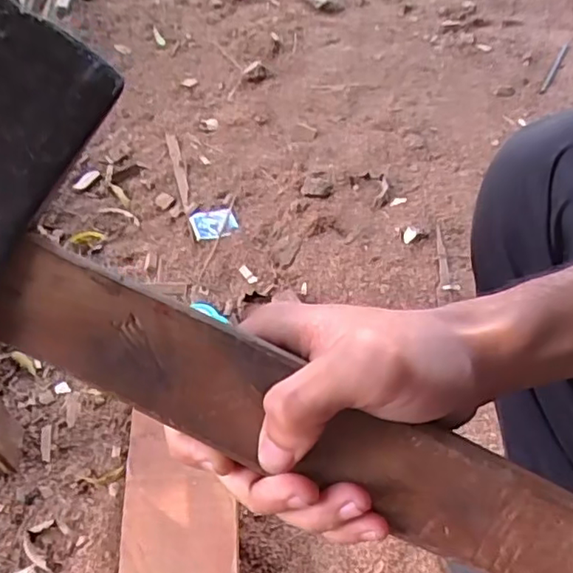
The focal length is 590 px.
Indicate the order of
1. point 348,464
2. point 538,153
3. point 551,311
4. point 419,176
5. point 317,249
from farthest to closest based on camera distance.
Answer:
point 419,176 > point 317,249 > point 538,153 > point 551,311 > point 348,464

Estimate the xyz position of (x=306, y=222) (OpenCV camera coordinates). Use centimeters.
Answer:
(2.9, -9.2, 91.0)

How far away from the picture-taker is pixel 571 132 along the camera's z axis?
0.35 metres

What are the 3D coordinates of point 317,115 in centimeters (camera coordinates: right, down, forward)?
(5.4, -29.6, 109.5)

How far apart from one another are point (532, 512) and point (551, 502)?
0.034 feet

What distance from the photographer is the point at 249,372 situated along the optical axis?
21.1cm

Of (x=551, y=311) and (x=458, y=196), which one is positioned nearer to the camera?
(x=551, y=311)

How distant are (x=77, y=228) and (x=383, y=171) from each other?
1.637 feet

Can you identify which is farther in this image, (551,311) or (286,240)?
(286,240)

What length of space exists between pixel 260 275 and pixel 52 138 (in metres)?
0.66

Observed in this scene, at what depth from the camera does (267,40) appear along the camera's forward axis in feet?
4.10

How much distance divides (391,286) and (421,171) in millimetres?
264

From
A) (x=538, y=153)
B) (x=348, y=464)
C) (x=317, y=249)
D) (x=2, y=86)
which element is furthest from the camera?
(x=317, y=249)

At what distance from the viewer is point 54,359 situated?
19.7 centimetres

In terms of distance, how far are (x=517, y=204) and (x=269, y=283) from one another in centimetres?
50.6

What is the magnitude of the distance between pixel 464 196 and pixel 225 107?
46.7cm

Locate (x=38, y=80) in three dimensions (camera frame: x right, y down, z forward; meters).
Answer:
(-0.077, -0.063, 0.192)

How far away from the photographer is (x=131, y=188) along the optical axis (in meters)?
0.99

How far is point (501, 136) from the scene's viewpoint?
105.2 cm

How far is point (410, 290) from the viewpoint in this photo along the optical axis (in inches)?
32.73

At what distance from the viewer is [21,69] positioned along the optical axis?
19.0cm

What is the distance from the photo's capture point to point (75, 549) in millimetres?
603

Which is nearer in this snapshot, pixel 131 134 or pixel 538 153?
pixel 538 153
